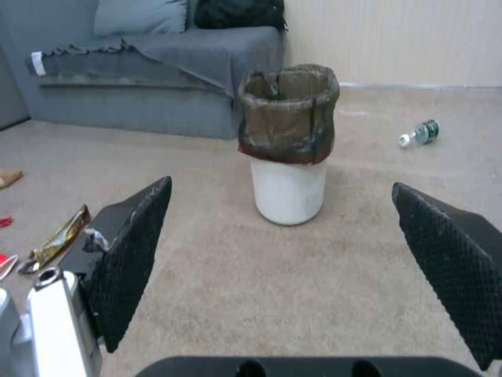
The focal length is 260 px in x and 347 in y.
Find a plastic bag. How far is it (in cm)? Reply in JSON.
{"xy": [288, 103], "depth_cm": 53.5}
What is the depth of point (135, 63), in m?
1.131
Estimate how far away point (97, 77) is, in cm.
123.2
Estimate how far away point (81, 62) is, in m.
1.233
